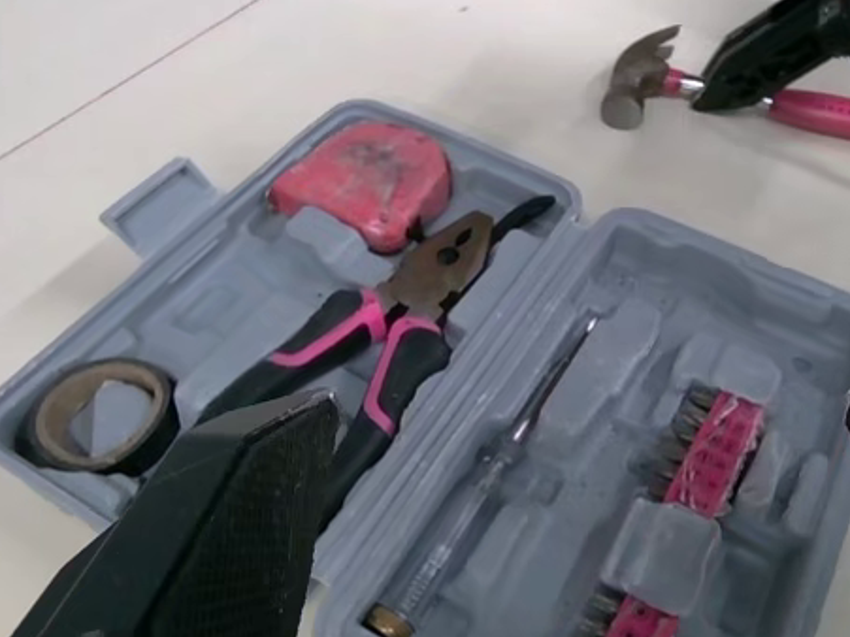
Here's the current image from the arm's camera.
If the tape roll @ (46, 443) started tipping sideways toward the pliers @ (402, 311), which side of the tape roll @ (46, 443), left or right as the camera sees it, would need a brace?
right
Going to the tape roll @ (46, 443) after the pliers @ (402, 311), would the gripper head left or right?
left
